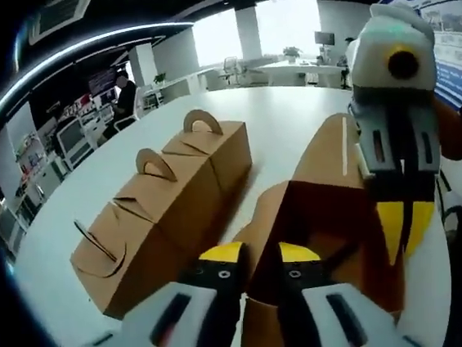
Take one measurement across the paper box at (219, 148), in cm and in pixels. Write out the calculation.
Physical size ≈ 12.8 cm
Edges: (183, 124), (249, 169)
Size in pixels = √((249 - 183)² + (169 - 124)²) = 80 px
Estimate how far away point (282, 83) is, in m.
2.50
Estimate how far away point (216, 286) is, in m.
0.06
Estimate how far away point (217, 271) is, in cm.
7.3
